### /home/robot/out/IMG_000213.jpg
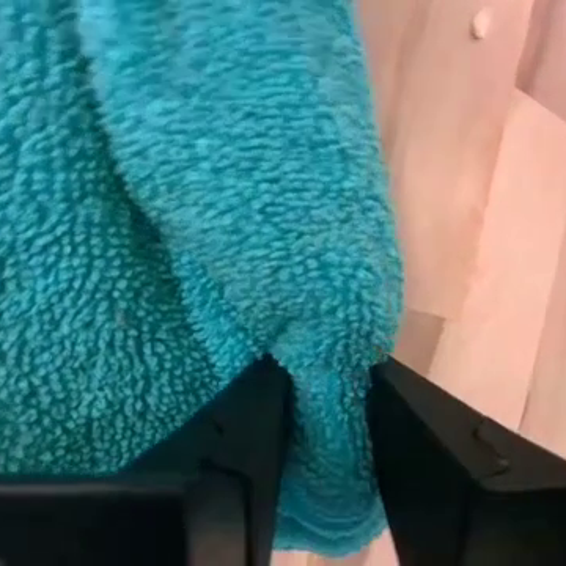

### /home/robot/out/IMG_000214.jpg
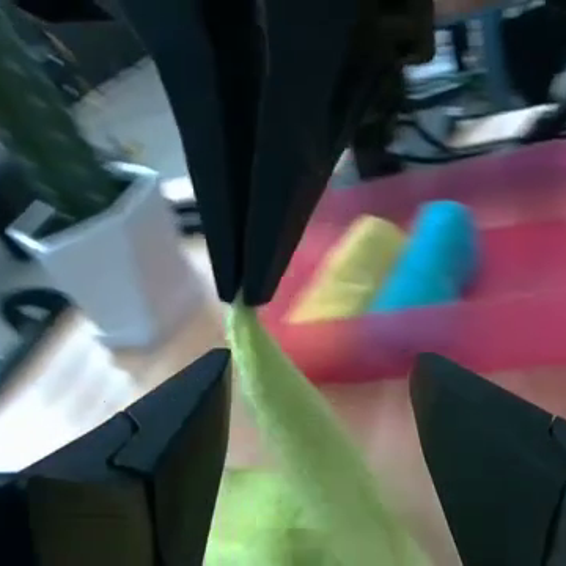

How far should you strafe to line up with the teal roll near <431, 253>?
0.099 m right
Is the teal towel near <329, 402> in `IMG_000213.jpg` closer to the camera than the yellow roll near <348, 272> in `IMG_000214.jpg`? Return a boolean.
true
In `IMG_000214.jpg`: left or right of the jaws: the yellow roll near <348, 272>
right
